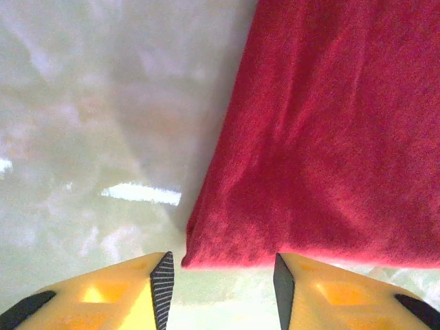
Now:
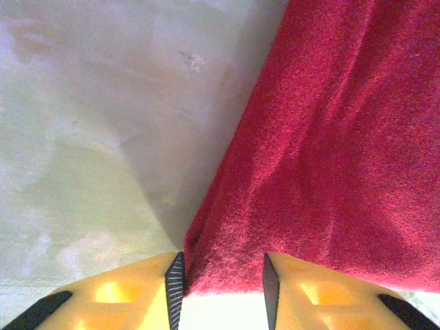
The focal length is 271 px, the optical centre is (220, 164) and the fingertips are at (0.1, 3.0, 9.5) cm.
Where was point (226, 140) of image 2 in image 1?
[208, 159]
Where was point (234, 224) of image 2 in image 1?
[216, 214]
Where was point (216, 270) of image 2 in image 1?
[207, 247]
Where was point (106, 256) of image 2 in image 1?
[133, 242]
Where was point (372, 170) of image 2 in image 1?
[315, 172]
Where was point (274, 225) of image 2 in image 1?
[246, 214]
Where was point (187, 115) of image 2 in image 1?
[181, 145]
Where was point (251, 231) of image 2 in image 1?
[230, 218]
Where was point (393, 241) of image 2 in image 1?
[341, 223]
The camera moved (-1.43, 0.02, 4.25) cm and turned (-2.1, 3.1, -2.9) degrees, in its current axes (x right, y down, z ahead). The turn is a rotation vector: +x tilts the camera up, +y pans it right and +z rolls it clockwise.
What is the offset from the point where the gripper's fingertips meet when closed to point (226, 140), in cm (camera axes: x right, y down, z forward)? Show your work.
In image 1: (208, 159)
Lens distortion: small
Without the rotation = (208, 159) rotated by (2.1, -3.1, 2.9) degrees = (194, 148)
Disparity in x = 194 − 226 = -32 px
Pixels from centre = 194 − 220 = -26 px
Depth = (focal length × move right − pixels from centre × move ahead) ÷ disparity = (271 × (-1.43) − (-26) × 4.25) ÷ (-32) = (-387.53 − (-110.5)) ÷ (-32) = -277.03 ÷ (-32) = 8.7 cm
Right of the camera = (x − centre x) × depth ÷ focal length = (226 − 220) × 8.7 ÷ 271 = 0.2 cm
Down from the camera = (y − centre y) × depth ÷ focal length = (140 − 164) × 8.7 ÷ 271 = -0.8 cm
Offset = (right, down, depth) − fingertips = (0.2, -0.8, 8.7) − (0.1, 3.0, 9.5) = (0.1, -3.8, -0.8) cm
Between the fingers? no
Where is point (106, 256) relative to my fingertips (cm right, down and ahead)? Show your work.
In image 1: (133, 242)
Lens distortion: small
Without the rotation = (133, 242) rotated by (2.1, -3.1, 2.9) degrees = (114, 228)
Disparity in y = 228 − 256 = -28 px
Pixels from centre = 228 − 164 = 64 px
Depth = (focal length × move down − pixels from centre × move ahead) ÷ disparity = (271 × 0.02 − 64 × 4.25) ÷ (-28) = (5.42 − 272) ÷ (-28) = -266.58 ÷ (-28) = 9.5 cm
Right of the camera = (x − centre x) × depth ÷ focal length = (106 − 220) × 9.5 ÷ 271 = -4.0 cm
Down from the camera = (y − centre y) × depth ÷ focal length = (256 − 164) × 9.5 ÷ 271 = 3.2 cm
Offset = (right, down, depth) − fingertips = (-4.0, 3.2, 9.5) − (0.1, 3.0, 9.5) = (-4.1, 0.2, 0.0) cm
Between the fingers? maybe
